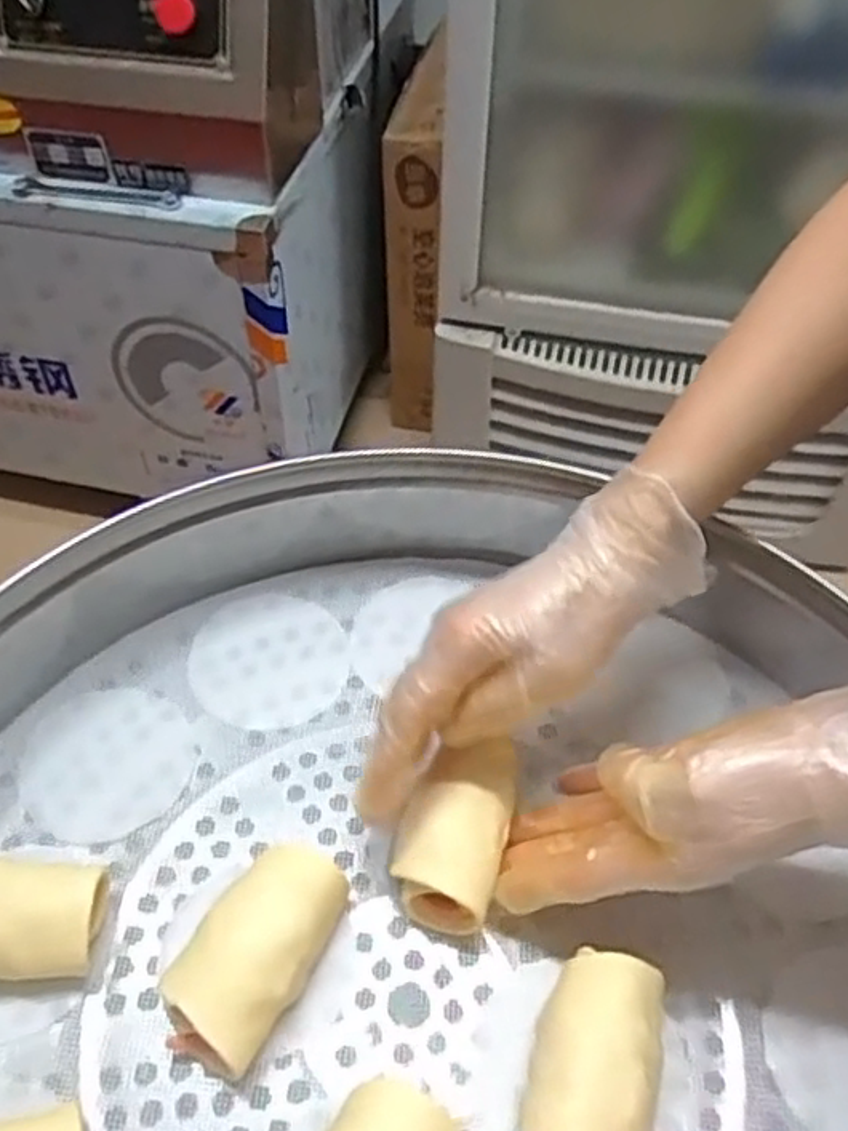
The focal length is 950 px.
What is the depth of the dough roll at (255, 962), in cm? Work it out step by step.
Edge pixels: (323, 852), (187, 1051)
True size: about 10.5 cm
Size in pixels = sqrt((323 - 187)^2 + (1051 - 852)^2) = 241 px
Depth = focal length * true size / size in pixels = 950 * 10.5 / 241 = 41.4 cm
